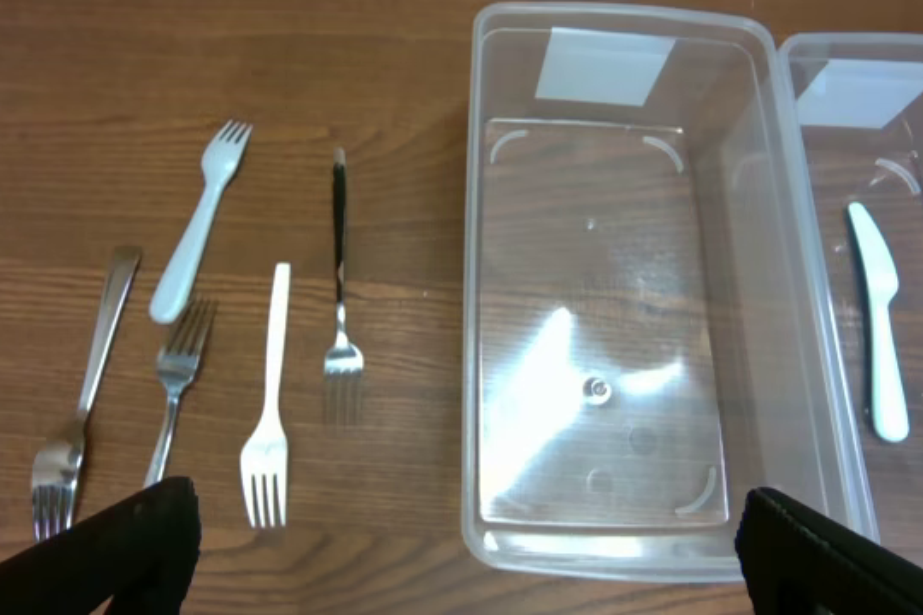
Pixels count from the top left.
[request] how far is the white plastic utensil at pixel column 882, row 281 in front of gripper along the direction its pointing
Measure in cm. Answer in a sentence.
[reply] For the fingertips to be even with the white plastic utensil at pixel column 882, row 281, the arm must advance 28.8 cm.
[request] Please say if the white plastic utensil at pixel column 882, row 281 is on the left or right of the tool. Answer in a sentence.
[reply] Compared with the jaws, the white plastic utensil at pixel column 882, row 281 is off to the right.
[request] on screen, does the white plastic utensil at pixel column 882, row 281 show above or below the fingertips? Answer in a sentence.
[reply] The white plastic utensil at pixel column 882, row 281 appears above the fingertips in the frame.
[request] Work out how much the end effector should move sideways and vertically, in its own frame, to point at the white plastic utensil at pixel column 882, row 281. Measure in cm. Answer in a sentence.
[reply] The sideways and vertical offset from the gripper's axis to the white plastic utensil at pixel column 882, row 281 is 29.0 cm right and 8.1 cm down.
